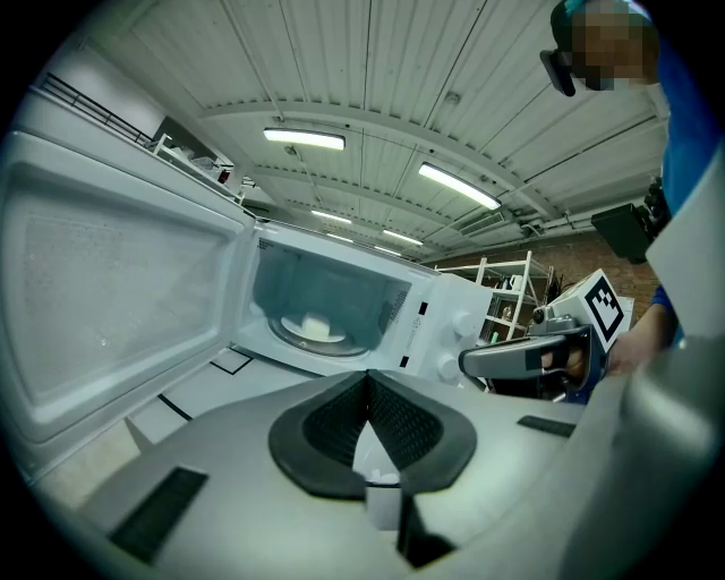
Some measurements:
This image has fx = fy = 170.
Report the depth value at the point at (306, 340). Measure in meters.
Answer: The point at (306, 340) sits about 0.317 meters away.
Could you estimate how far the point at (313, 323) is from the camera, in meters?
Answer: 0.358 meters, roughly.
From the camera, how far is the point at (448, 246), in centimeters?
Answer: The point at (448, 246) sits about 398.6 centimeters away.
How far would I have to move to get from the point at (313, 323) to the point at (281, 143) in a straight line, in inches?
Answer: Roughly 129.3 inches in a straight line.
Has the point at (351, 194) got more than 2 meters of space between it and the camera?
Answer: yes
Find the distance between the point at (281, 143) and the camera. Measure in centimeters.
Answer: Depth: 215.0 centimeters.
